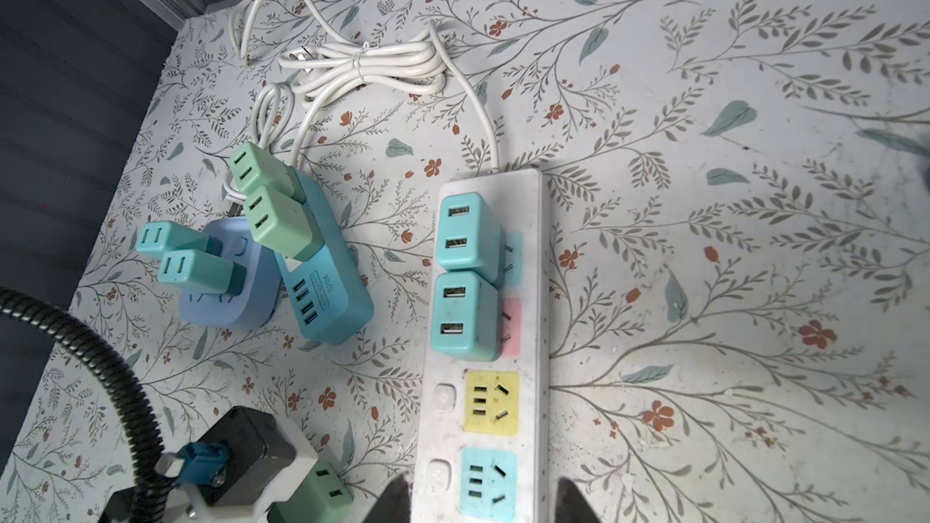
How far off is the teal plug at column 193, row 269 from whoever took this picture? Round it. about 11 in
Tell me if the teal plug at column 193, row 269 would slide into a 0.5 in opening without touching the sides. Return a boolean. false
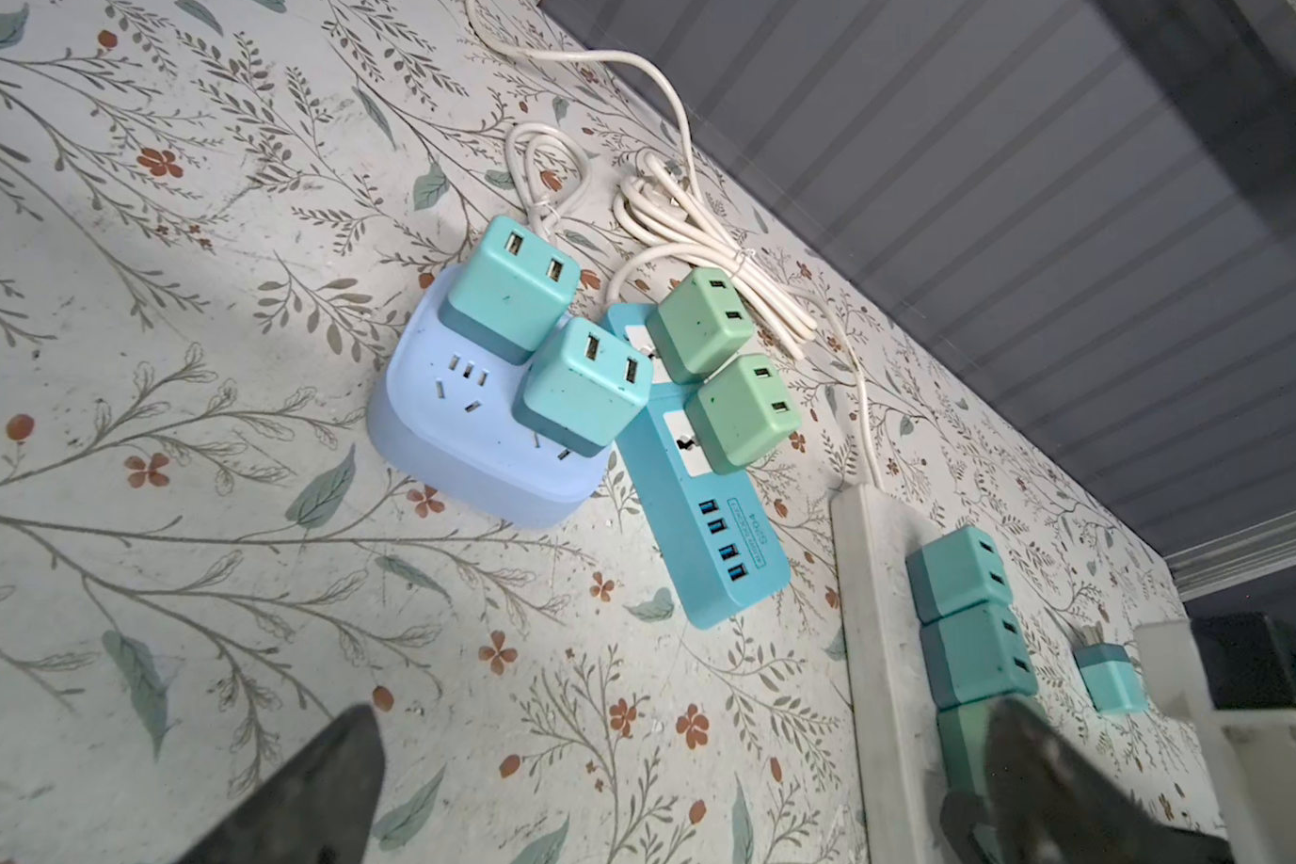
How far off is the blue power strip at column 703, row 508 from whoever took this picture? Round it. about 12 in
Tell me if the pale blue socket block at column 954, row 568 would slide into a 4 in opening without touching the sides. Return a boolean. true
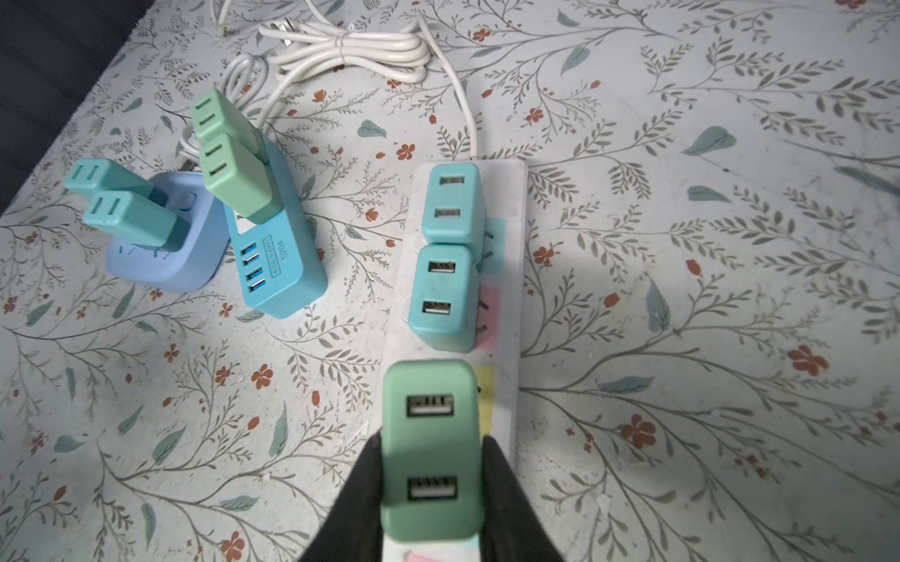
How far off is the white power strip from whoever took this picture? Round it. about 7 in
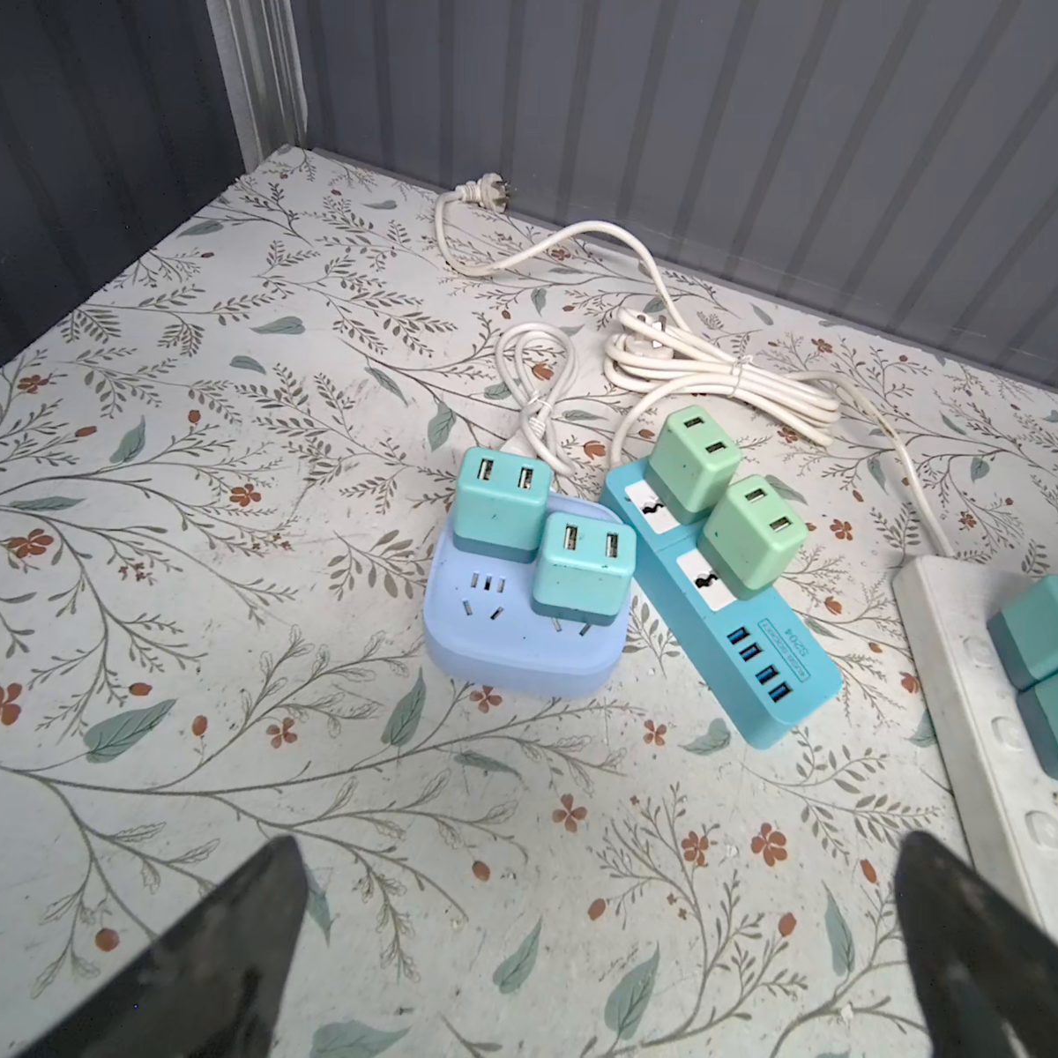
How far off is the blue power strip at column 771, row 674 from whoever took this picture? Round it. about 11 in
